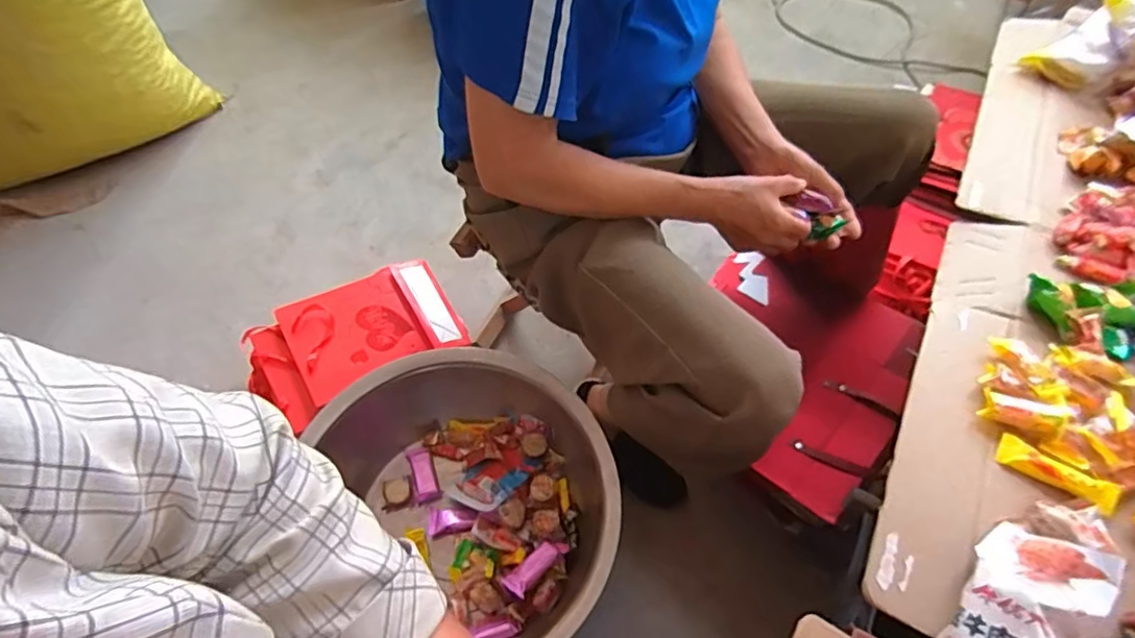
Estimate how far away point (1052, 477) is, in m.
0.473
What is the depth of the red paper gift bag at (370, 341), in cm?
97.5
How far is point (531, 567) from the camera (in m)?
0.820
